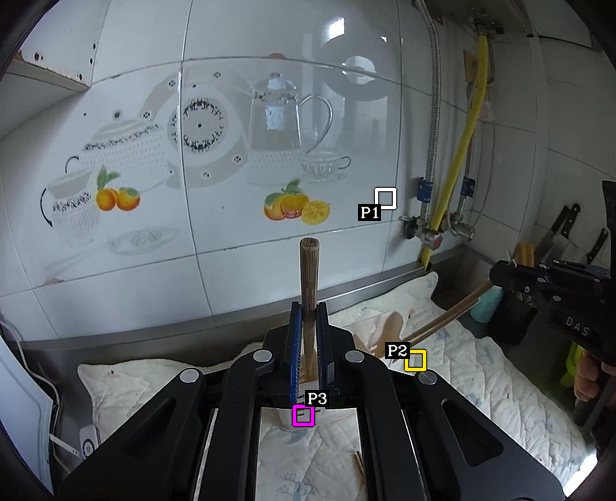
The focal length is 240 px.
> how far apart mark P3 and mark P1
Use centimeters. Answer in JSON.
{"result_cm": 36.1}
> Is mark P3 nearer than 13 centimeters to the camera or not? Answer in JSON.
{"result": false}
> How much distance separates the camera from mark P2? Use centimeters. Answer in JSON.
{"result_cm": 38.6}
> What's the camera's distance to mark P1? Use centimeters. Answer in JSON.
{"result_cm": 39.0}
